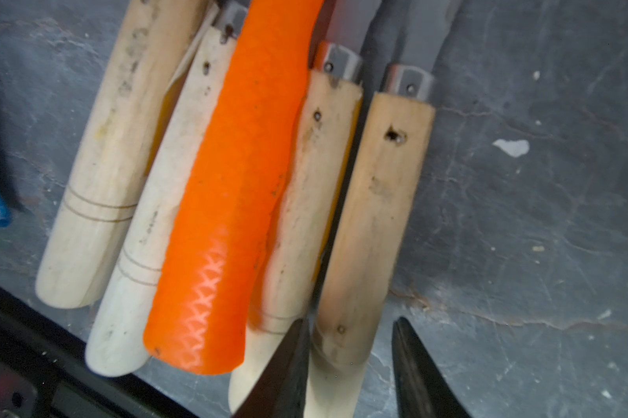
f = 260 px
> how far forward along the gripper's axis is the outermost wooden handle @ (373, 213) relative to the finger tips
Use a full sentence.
Moving straight along its axis, the tool tip reaches the level of the outermost wooden handle @ (373, 213) after 0.5cm.
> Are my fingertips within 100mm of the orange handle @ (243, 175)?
yes
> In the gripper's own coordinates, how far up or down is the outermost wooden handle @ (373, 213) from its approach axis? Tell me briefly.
Move the gripper 4.4cm up.
